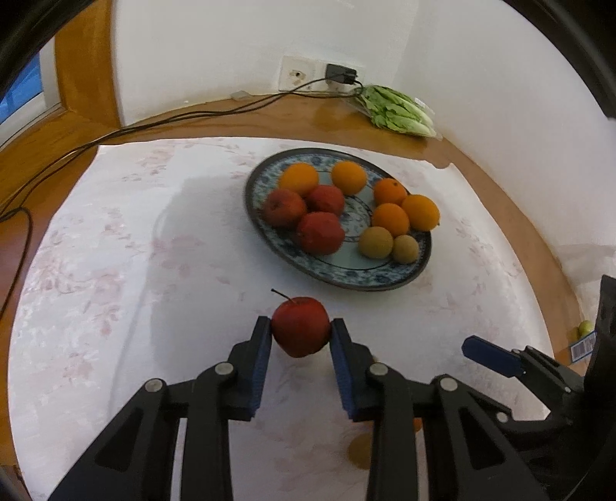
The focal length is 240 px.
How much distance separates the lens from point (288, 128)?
0.327 meters

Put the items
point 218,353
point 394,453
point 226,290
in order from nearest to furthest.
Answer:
point 394,453 < point 218,353 < point 226,290

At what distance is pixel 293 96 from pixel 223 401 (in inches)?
21.80

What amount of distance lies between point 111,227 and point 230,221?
0.374ft

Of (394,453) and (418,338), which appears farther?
(418,338)

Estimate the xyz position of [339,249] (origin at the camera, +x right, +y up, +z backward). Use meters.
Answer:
(0.030, 0.010, -0.170)

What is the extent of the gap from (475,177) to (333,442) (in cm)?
58.6

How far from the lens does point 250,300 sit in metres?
0.154

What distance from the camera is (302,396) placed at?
0.411ft

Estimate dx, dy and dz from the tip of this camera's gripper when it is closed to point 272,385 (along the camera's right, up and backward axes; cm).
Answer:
(-1.4, -3.7, 0.4)

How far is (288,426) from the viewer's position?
11.4 cm

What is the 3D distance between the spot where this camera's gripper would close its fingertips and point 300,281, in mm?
44

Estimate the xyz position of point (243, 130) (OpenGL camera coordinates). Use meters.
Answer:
(-0.079, 0.196, -0.303)

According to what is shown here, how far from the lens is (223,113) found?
12.84 inches

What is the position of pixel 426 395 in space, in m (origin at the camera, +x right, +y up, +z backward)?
(0.047, -0.048, -0.067)

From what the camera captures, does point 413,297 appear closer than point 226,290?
No

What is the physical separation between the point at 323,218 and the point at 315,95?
473 mm

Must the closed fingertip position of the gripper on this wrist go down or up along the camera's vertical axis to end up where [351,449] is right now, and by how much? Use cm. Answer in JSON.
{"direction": "down", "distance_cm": 7.4}

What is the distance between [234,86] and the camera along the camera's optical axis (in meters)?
0.362

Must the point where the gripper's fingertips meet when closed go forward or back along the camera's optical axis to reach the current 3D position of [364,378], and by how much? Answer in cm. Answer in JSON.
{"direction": "back", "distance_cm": 5.4}

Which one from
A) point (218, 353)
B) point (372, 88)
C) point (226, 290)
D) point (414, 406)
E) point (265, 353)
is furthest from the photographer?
point (372, 88)

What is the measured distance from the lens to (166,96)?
0.296 meters

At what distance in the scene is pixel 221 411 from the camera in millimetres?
62

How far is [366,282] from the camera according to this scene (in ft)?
0.539

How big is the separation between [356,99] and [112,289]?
20.55 inches

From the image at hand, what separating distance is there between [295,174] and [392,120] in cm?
37.3

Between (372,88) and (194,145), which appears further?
(372,88)
